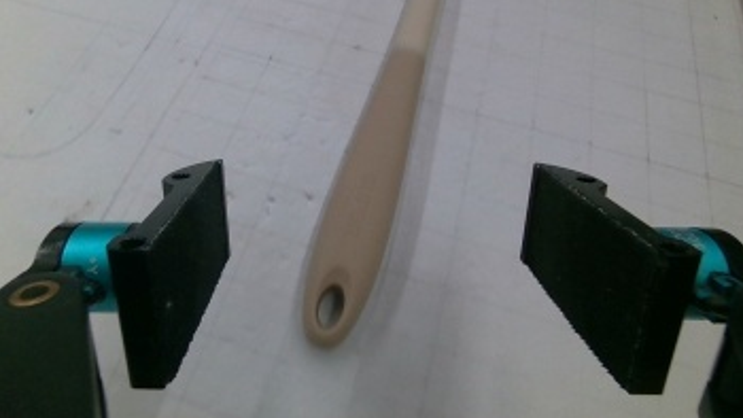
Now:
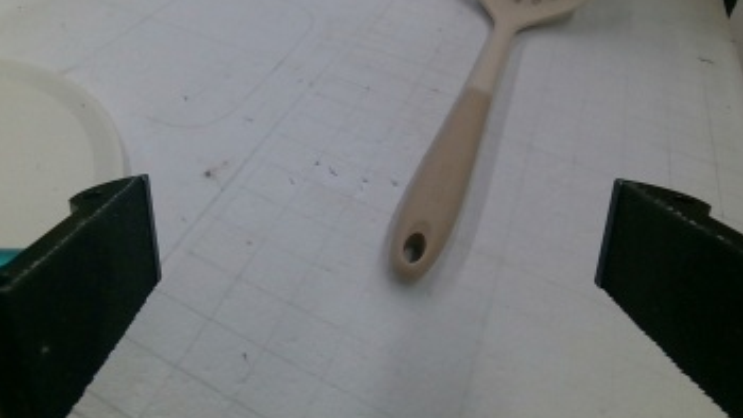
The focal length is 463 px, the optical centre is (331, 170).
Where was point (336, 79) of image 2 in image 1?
[229, 50]
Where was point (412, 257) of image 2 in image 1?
[332, 315]
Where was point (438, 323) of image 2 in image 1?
[369, 394]
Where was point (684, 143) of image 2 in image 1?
[663, 78]
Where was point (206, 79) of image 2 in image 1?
[57, 77]
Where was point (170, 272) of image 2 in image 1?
hidden
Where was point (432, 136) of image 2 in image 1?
[355, 118]
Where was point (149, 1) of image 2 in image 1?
out of view
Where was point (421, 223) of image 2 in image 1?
[337, 271]
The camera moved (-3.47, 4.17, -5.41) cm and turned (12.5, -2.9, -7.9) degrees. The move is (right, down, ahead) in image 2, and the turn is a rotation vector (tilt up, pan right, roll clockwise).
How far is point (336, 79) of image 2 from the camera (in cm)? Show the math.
In image 1: (229, 50)
Lens distortion: small
Without the rotation = (229, 50) rotated by (-12.5, 2.9, 7.9) degrees = (266, 143)
Parallax in x = 266 - 336 = -70 px
Pixels from centre = 266 - 331 = -65 px
Depth = (focal length * move right - pixels from centre * move ahead) / parallax = (463 * (-3.47) - (-65) * (-5.41)) / (-70) = (-1606.61 - 351.65) / (-70) = -1958.26 / (-70) = 28.0 cm
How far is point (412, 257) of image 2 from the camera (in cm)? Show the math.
In image 1: (332, 315)
Lens distortion: small
Without the rotation = (332, 315) rotated by (-12.5, 2.9, 7.9) degrees = (327, 436)
Parallax in y = 436 - 257 = 179 px
Pixels from centre = 436 - 170 = 266 px
Depth = (focal length * move down - pixels from centre * move ahead) / parallax = (463 * 4.17 - 266 * (-5.41)) / 179 = (1930.71 - (-1439.06)) / 179 = 3369.77 / 179 = 18.8 cm
